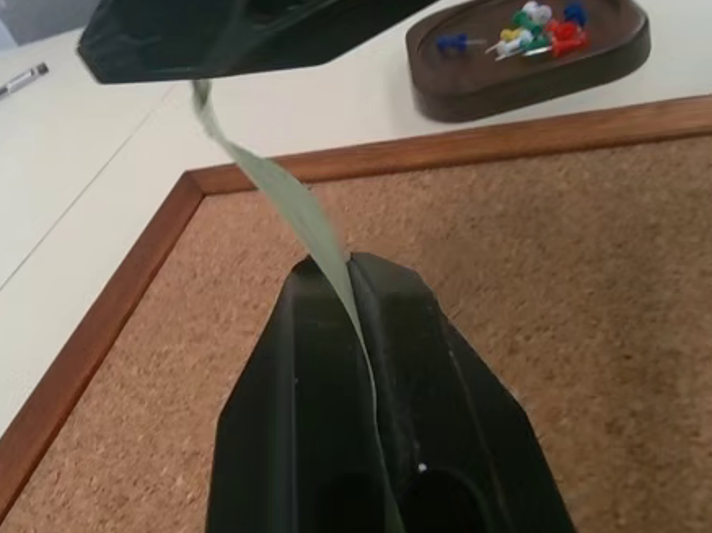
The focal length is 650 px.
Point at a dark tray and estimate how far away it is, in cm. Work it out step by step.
Location: (466, 87)
Edge pixels: (413, 76), (642, 10)
Apparent size = √((642 − 413)² + (76 − 10)²) = 238 px
Physical size ≈ 8.5 cm
Distance from the camera = focal length × physical size ÷ apparent size = 650 × 8.5 ÷ 238 = 23.2 cm
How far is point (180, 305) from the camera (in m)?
0.20
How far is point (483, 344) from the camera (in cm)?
14.8
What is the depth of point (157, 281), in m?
0.22
